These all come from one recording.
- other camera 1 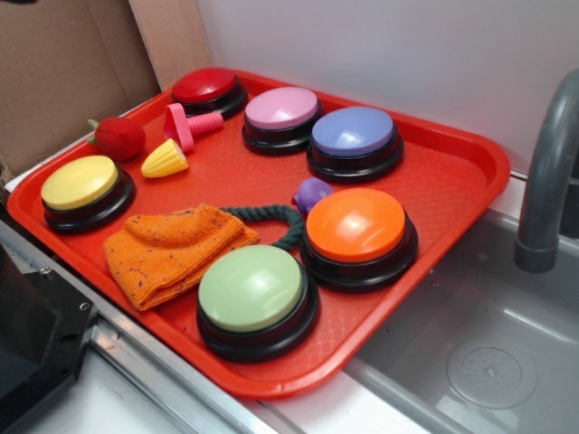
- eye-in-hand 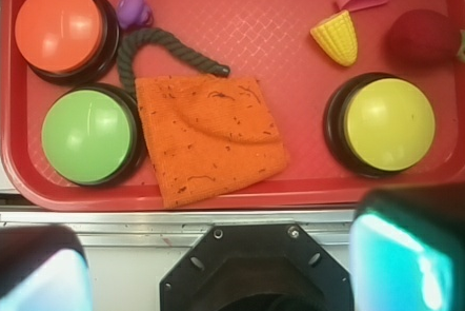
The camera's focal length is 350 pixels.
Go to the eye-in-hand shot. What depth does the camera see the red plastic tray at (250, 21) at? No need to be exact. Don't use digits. thirty centimetres
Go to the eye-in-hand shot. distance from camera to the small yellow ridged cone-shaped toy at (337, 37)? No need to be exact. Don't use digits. twenty-eight centimetres
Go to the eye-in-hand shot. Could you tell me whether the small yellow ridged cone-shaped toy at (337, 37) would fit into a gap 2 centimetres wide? no
